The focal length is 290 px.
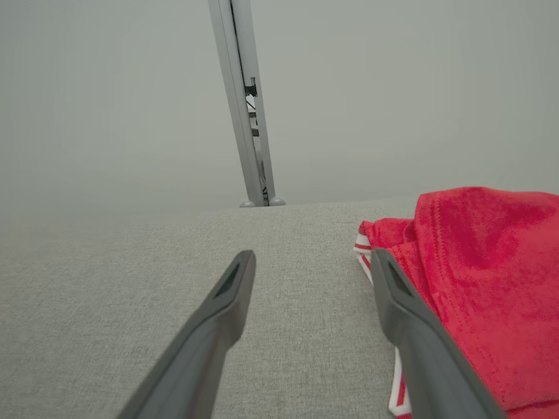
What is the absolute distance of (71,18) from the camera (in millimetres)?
464

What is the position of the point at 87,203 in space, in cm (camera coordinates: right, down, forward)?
(-43.0, -1.4, 67.7)

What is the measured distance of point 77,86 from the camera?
1.748ft

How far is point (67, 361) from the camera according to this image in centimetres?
20.9

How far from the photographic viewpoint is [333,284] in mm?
243

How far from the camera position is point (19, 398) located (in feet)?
0.621

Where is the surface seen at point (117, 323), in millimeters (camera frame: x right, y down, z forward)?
(-126, 89, 233)

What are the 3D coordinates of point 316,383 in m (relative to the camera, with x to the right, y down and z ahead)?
(0.023, 0.108, 0.175)

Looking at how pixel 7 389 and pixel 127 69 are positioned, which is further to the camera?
pixel 127 69

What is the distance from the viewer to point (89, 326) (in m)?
0.234

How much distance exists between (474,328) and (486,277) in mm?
33

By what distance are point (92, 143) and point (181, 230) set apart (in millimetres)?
382

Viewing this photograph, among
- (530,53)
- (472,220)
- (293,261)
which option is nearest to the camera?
(472,220)

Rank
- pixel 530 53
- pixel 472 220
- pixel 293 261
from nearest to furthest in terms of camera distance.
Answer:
pixel 472 220 < pixel 293 261 < pixel 530 53

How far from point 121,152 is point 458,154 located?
681mm

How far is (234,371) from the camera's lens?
18.8 cm

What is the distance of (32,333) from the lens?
0.780 ft

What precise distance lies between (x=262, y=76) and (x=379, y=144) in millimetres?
256

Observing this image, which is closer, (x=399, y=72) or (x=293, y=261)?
(x=293, y=261)

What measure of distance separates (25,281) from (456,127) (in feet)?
2.203

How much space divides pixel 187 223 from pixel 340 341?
0.803 feet

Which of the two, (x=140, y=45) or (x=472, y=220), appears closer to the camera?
(x=472, y=220)

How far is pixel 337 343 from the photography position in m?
0.197
